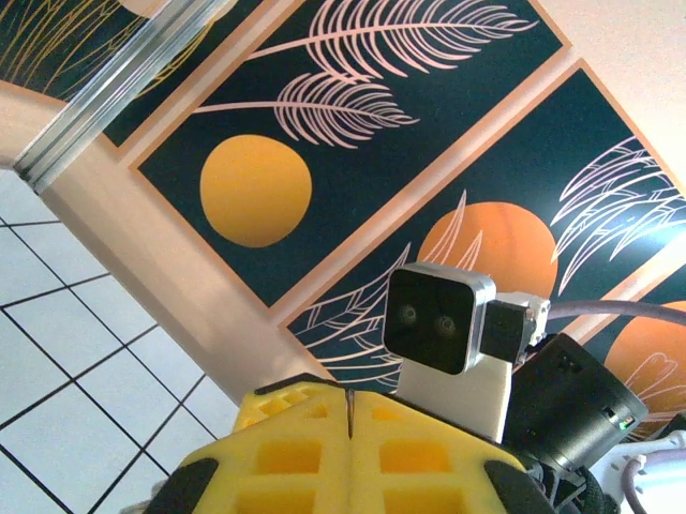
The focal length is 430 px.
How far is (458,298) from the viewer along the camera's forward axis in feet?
0.586

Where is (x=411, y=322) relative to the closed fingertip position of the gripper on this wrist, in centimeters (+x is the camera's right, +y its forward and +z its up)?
(3.0, 9.7, 0.6)

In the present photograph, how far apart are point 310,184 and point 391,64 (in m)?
0.219

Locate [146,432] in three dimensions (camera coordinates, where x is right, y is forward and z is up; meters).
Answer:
(-0.210, 0.454, -0.187)

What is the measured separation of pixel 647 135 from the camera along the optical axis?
2.110 feet

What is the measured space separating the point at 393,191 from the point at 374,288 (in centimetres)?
16.0

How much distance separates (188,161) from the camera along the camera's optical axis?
0.669 m

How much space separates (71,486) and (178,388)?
20.2 cm

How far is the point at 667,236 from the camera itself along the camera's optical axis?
66.7 centimetres

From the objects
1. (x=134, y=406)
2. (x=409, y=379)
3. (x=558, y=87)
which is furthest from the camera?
(x=558, y=87)

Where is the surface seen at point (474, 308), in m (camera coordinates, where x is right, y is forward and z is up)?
(0.055, 0.175, -0.020)

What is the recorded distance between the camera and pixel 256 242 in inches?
27.04

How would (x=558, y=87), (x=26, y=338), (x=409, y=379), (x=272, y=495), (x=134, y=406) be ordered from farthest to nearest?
(x=558, y=87) > (x=134, y=406) > (x=26, y=338) > (x=409, y=379) > (x=272, y=495)

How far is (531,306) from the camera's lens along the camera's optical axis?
18.5 centimetres

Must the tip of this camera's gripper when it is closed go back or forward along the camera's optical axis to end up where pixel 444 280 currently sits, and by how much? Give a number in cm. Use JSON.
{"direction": "forward", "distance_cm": 8.9}

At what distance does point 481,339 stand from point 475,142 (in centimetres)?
54.0

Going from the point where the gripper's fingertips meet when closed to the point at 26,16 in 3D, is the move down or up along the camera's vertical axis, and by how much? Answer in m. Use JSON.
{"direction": "up", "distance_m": 0.299}

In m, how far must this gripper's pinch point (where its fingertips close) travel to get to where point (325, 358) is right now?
0.635

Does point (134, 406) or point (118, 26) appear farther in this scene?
point (118, 26)

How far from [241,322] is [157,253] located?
0.179 meters

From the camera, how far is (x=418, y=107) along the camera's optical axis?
64.8 centimetres

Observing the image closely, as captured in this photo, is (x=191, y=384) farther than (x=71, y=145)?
No

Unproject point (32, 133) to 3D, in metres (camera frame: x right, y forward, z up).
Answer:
(-0.453, 0.617, 0.185)

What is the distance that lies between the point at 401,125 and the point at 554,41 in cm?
25.7

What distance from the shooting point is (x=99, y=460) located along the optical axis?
1.264 ft

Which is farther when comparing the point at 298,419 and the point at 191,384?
the point at 191,384

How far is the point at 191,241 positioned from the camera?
2.258 feet
